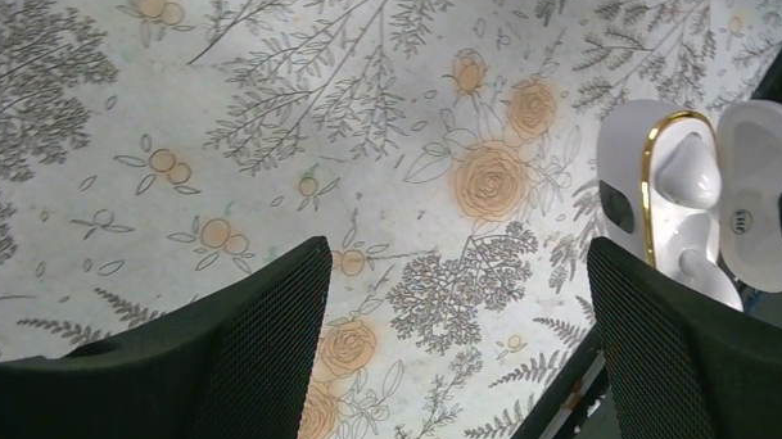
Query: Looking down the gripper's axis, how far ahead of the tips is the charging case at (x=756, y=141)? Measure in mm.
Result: 10 mm
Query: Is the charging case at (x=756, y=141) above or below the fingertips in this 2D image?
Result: Above
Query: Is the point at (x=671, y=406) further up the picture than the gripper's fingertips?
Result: No
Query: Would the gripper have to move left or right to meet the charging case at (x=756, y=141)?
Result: Right
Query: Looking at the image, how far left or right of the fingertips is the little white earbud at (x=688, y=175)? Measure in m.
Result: Right 0.05 m
